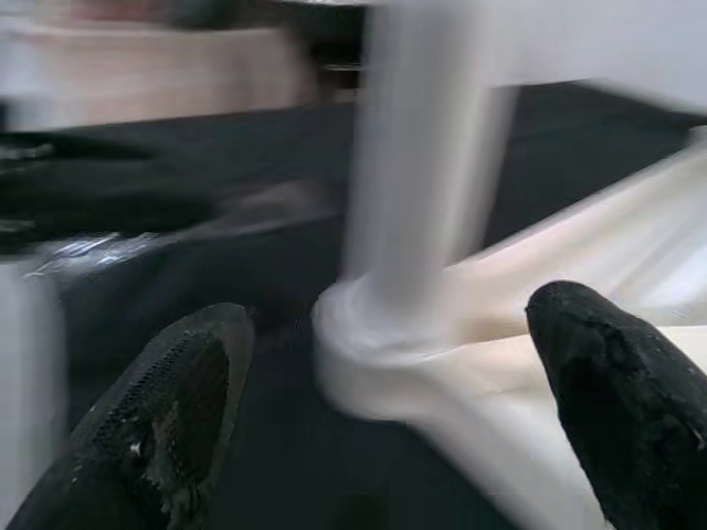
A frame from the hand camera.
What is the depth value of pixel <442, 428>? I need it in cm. I'd say 19.0 cm.
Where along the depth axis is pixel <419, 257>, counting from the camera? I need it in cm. I'd say 17.1 cm.
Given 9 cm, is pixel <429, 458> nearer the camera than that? No.
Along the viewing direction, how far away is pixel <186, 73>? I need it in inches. Approximately 33.7 in.
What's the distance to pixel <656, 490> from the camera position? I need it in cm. Estimated at 6.2 cm.
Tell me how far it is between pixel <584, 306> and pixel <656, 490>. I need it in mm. About 30 mm apart.
